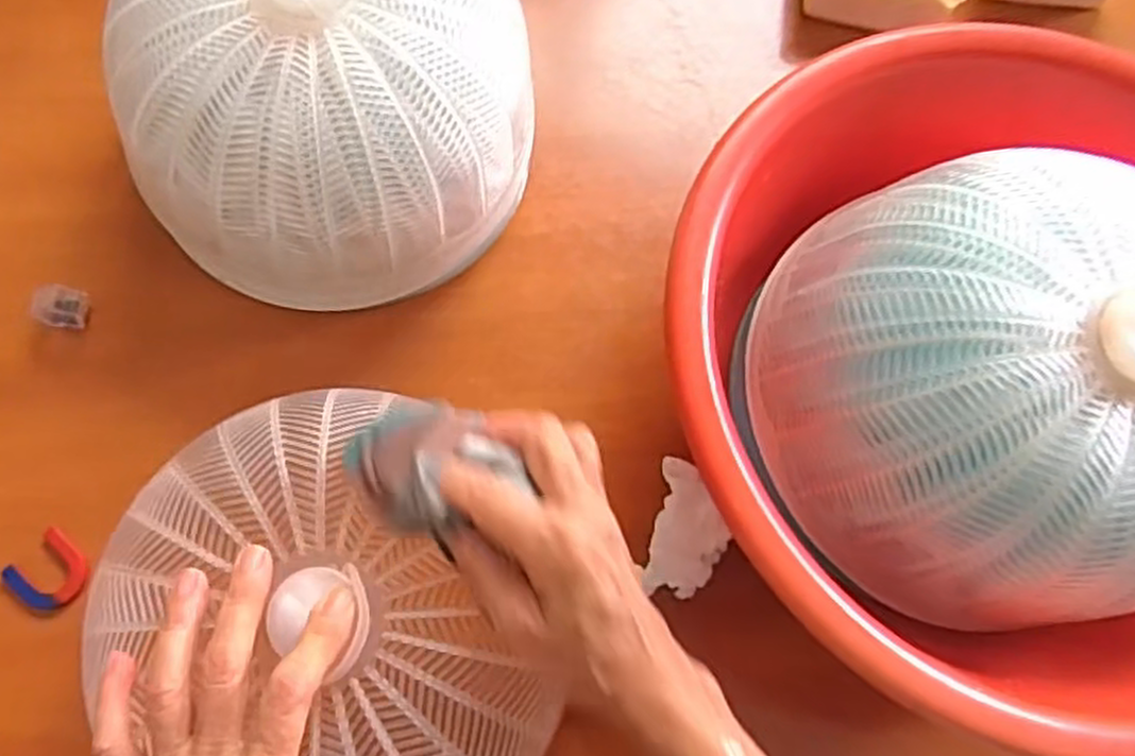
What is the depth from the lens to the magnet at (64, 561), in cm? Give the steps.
Opposite edges: (16, 604), (78, 550)
True span across the view ≈ 4.5 cm
Span in the image = √((78 - 16)² + (604 - 550)²) = 82 px
Focal length ≈ 840 px
Depth = focal length × true span / span in the image = 840 × 4.5 / 82 = 46.1 cm
